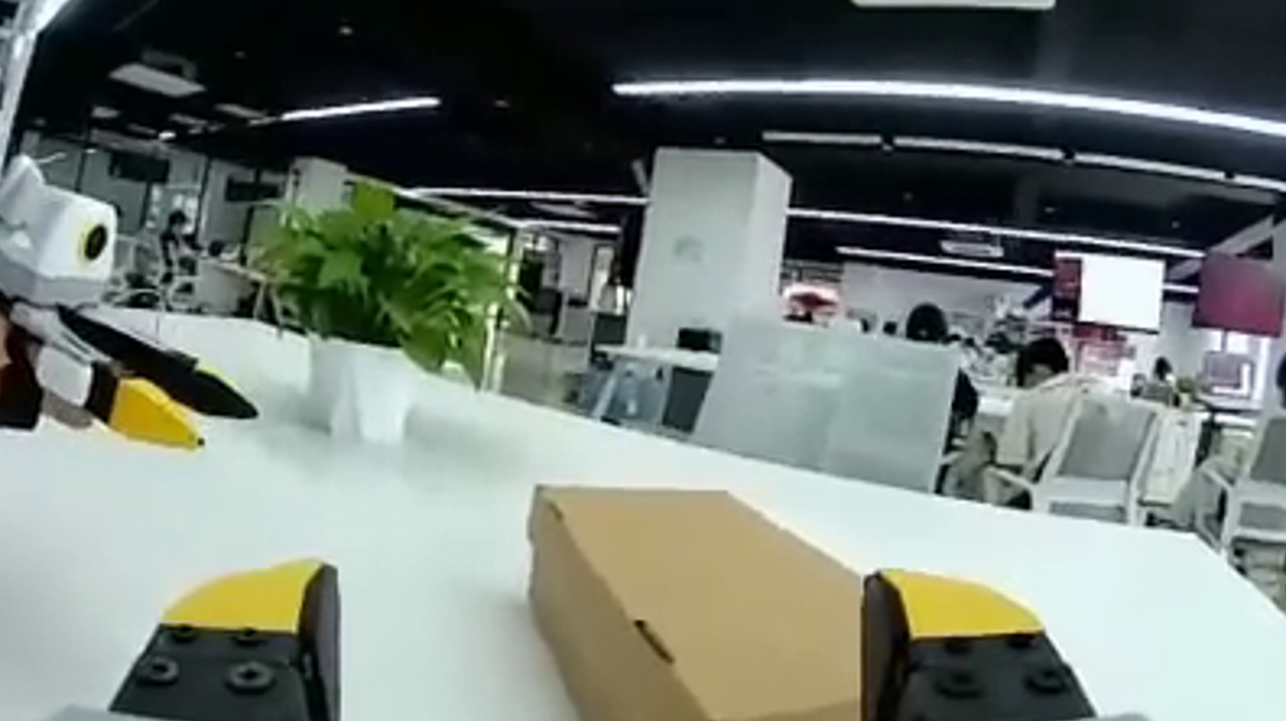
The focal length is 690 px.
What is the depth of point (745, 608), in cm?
29.1
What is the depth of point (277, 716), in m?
0.06
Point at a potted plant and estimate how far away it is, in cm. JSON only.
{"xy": [388, 316], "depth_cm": 82.0}
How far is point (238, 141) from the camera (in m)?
5.06
